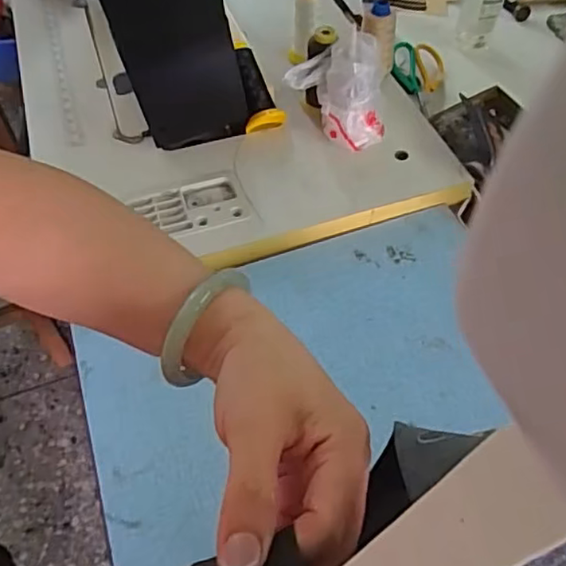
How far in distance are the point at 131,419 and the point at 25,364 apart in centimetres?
100.5

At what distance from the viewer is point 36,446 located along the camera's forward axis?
143.4 centimetres

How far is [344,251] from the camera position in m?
0.772

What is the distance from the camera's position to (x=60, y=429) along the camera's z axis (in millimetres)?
1444

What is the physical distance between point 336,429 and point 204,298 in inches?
3.82

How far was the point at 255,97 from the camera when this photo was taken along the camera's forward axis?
82.6cm

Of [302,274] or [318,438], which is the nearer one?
[318,438]

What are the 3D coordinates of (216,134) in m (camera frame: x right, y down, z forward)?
(-0.092, -0.205, 0.831)

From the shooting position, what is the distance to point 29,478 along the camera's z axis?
1.400 m

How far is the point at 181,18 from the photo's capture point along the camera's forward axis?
26.23 inches

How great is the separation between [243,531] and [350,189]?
0.578 meters

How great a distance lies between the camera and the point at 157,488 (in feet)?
2.013

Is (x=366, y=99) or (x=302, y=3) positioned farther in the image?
(x=302, y=3)

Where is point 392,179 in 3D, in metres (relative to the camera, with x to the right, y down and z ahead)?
(0.146, -0.139, 0.801)

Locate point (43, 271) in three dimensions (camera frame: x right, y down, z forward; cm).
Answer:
(-12.6, -0.8, 33.3)

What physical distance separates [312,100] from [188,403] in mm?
450

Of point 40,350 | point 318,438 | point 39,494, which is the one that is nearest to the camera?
point 318,438

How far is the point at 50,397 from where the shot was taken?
4.866 ft

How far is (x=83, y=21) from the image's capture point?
1.088 meters

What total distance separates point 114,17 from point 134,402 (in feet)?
1.325

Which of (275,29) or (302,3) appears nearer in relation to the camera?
(302,3)

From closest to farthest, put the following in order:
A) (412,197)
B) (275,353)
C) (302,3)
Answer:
1. (275,353)
2. (412,197)
3. (302,3)

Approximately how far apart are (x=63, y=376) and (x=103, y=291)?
4.240ft
